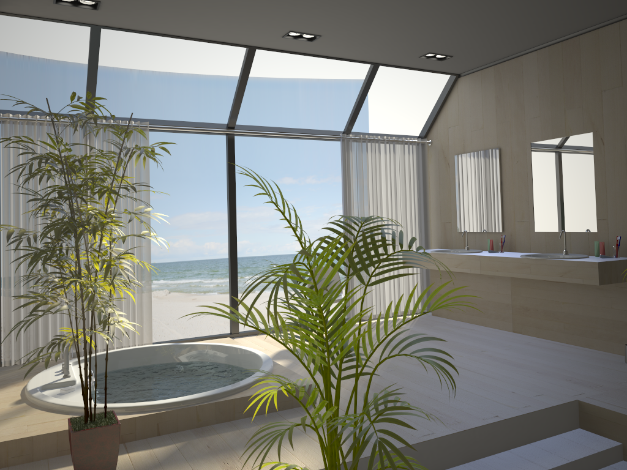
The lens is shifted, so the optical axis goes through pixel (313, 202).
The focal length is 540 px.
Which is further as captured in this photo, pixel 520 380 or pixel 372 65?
pixel 372 65

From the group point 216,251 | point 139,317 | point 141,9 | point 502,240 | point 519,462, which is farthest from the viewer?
point 216,251

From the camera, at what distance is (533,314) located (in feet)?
16.7

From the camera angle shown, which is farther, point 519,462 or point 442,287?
point 519,462

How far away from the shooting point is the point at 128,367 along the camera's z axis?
431 cm

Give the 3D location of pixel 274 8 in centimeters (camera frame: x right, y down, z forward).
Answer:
(-29, -147, 409)

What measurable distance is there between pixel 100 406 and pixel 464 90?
4829mm

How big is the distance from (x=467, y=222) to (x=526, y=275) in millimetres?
1391

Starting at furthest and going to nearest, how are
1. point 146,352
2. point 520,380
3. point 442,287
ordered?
point 146,352 → point 520,380 → point 442,287

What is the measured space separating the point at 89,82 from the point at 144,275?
1.77 metres

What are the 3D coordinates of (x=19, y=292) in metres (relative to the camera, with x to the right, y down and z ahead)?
(-2.42, 0.74, 4.46)

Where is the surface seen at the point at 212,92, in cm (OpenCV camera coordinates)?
(-295, -322, 1589)

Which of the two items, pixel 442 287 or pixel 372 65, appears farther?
pixel 372 65

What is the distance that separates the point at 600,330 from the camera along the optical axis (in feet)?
14.7

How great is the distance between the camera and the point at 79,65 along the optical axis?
14.4 metres

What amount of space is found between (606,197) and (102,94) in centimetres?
1333

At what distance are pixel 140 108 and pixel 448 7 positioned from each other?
12.5 metres

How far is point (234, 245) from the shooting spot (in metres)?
5.48

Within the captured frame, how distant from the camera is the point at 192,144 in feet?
51.3

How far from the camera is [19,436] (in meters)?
2.65

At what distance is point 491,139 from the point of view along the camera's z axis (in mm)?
5710

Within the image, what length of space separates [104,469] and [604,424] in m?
2.74

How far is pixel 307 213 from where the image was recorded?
646 inches
